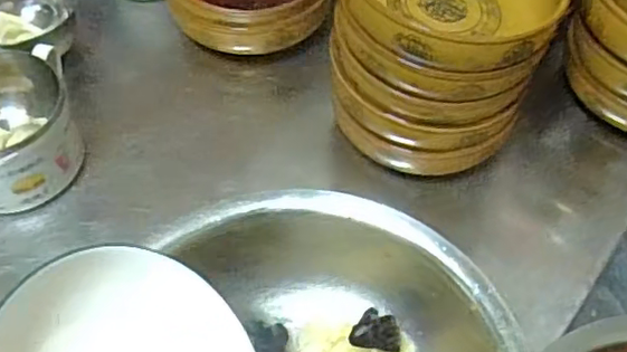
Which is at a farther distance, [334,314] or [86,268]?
[334,314]

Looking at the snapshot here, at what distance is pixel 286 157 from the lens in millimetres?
820

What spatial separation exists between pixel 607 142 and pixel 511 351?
38.4 centimetres

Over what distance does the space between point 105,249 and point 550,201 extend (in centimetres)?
45.0

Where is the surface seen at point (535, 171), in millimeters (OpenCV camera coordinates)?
(239, -5, 714)

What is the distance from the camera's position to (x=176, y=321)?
1.497ft

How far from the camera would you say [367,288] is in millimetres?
606

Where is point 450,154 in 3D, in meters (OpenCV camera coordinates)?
(0.135, -0.021, 0.654)

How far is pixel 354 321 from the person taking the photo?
0.599 meters

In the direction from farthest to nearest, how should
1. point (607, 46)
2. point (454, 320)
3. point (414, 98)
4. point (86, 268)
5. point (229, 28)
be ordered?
point (229, 28)
point (607, 46)
point (414, 98)
point (454, 320)
point (86, 268)

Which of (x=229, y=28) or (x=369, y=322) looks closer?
(x=369, y=322)

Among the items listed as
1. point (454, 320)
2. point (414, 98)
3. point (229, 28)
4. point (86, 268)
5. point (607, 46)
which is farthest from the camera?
point (229, 28)

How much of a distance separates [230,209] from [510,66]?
0.262 m

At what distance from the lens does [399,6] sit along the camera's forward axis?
23.76 inches

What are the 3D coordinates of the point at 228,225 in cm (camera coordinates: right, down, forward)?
(-7.0, 4.1, 57.3)

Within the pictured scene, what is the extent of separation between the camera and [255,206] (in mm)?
574

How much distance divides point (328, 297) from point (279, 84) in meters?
0.297

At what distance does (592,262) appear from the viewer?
0.643m

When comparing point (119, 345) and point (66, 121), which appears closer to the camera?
point (119, 345)

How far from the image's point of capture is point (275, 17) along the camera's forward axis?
2.492 feet

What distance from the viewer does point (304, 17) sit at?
2.490 ft

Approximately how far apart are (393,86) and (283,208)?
145 millimetres
